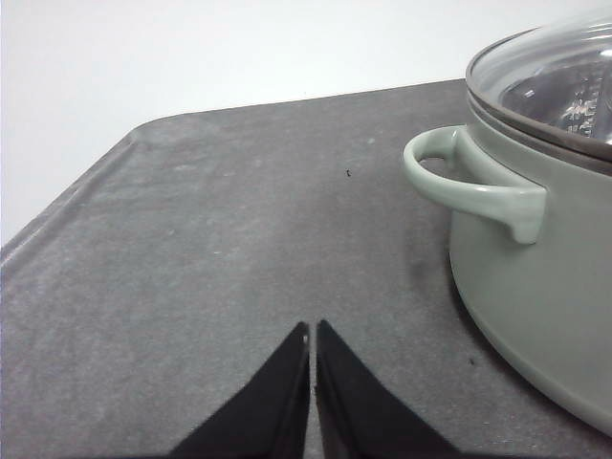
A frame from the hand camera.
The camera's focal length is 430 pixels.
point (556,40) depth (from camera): 11 inches
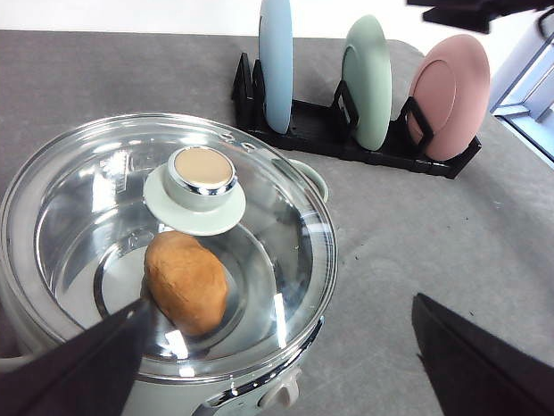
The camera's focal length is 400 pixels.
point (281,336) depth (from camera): 11 inches
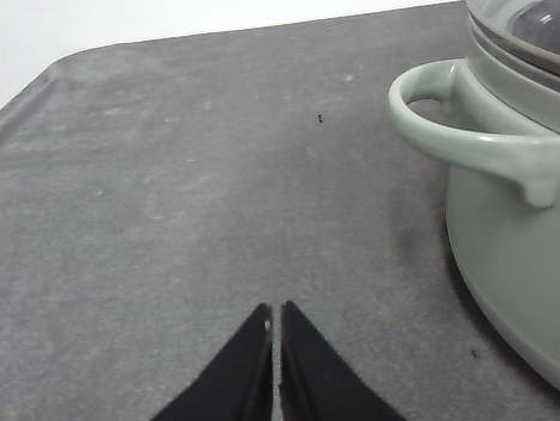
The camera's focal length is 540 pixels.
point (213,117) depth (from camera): 20 inches
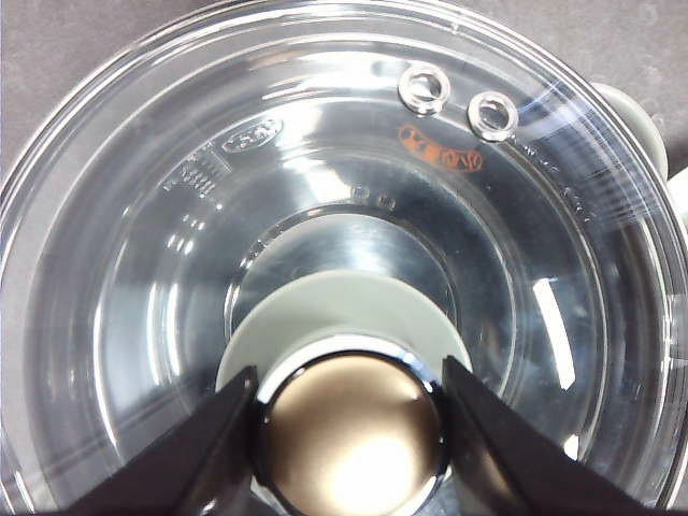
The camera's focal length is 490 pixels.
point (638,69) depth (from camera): 13 inches
